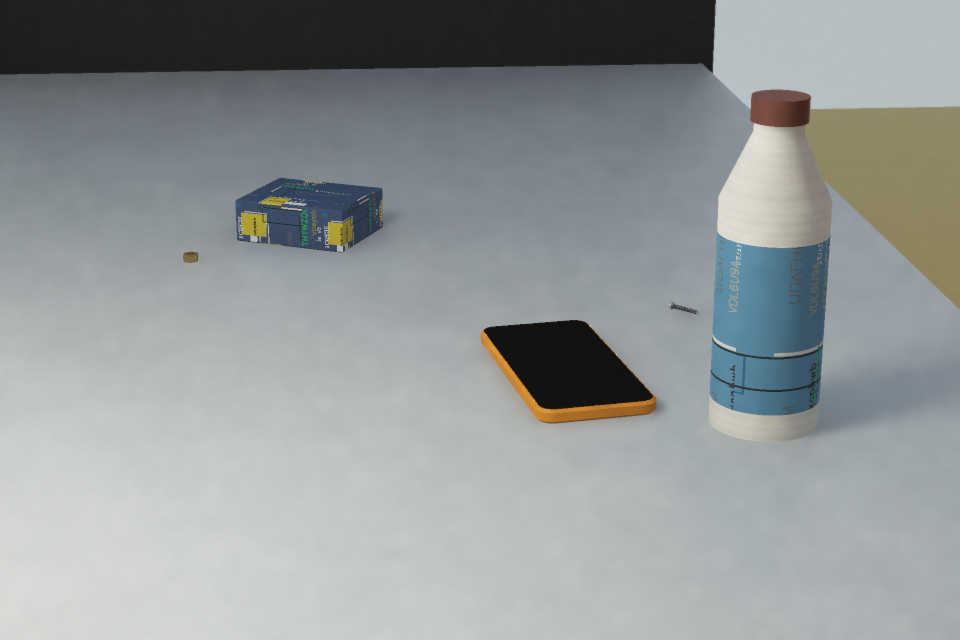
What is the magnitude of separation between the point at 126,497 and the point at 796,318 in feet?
1.150

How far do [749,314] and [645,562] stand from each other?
171 millimetres

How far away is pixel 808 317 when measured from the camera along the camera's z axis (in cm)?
91.2

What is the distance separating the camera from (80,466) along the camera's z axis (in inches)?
35.43

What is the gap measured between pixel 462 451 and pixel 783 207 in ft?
0.679

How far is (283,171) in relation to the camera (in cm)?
147.5

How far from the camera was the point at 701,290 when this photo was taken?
3.846ft

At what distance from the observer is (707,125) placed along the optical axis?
1638 millimetres

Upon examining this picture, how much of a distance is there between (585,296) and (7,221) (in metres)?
0.463

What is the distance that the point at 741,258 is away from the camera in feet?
2.966

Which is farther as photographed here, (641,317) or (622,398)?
(641,317)

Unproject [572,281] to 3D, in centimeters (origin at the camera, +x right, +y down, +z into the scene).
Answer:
(6.2, -2.6, 119.1)

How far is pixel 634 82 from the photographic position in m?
1.827

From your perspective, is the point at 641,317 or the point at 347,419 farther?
the point at 641,317

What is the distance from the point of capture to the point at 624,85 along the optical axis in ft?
5.946

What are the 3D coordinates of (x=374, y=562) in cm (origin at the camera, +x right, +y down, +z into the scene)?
(-4.8, 11.0, 79.8)

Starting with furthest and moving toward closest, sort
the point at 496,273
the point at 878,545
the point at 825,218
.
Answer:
the point at 496,273 → the point at 825,218 → the point at 878,545
